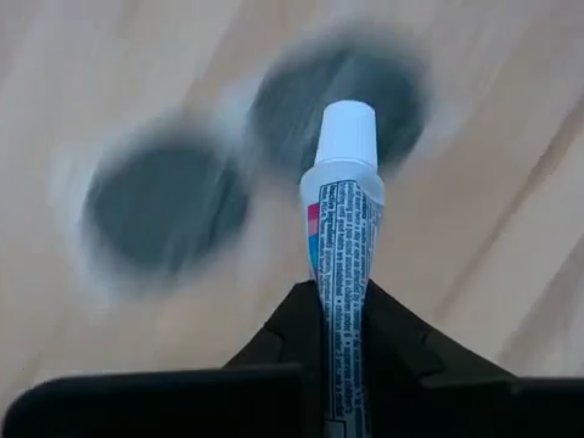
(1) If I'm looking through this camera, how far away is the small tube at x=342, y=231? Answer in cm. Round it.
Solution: 10 cm, roughly.
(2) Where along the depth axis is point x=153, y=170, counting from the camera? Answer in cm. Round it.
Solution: It's about 22 cm away.
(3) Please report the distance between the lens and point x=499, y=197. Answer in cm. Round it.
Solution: It's 22 cm away.
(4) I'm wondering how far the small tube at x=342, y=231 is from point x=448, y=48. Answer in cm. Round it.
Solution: About 16 cm apart.
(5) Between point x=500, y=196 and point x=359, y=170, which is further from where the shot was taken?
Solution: Point x=500, y=196, it's more distant.
